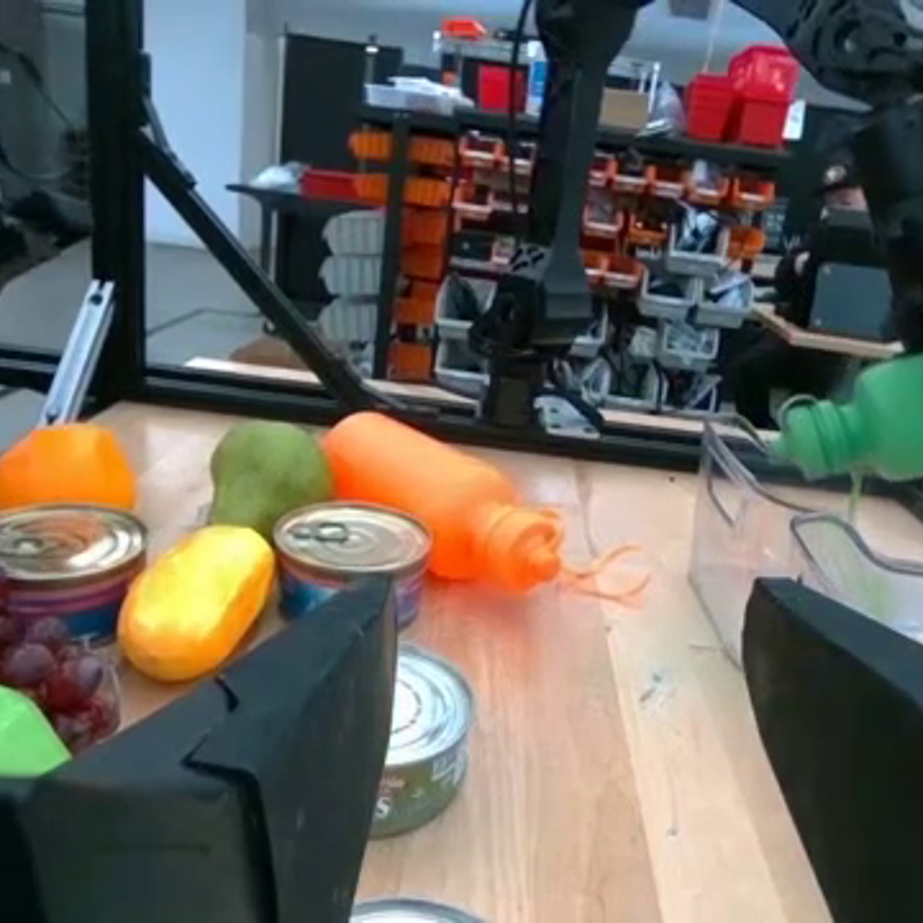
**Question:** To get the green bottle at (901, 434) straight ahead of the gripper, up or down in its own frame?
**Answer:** It's down.

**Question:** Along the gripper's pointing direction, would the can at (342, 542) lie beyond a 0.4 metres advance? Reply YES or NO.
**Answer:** NO

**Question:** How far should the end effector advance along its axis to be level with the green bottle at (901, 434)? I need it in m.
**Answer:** Still 0.306 metres.

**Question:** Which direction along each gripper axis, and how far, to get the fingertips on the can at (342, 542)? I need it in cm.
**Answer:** Go 8.7 centimetres left, 13.6 centimetres down and 30.5 centimetres forward.

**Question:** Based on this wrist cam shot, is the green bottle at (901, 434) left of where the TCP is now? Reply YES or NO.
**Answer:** NO

